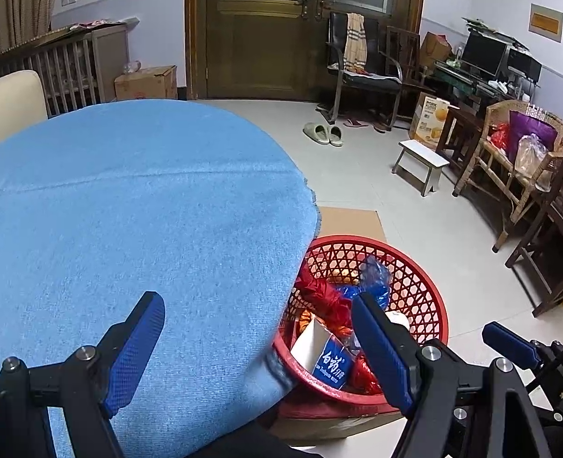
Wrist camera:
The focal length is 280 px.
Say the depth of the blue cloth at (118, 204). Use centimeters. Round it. 32 centimeters.
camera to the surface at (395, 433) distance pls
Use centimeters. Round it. 64 centimeters.
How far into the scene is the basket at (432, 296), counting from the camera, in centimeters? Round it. 37 centimeters.
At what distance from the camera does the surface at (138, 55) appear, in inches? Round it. 78 inches.
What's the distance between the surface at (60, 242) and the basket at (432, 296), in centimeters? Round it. 51 centimeters.
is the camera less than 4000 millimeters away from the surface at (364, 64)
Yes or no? Yes.
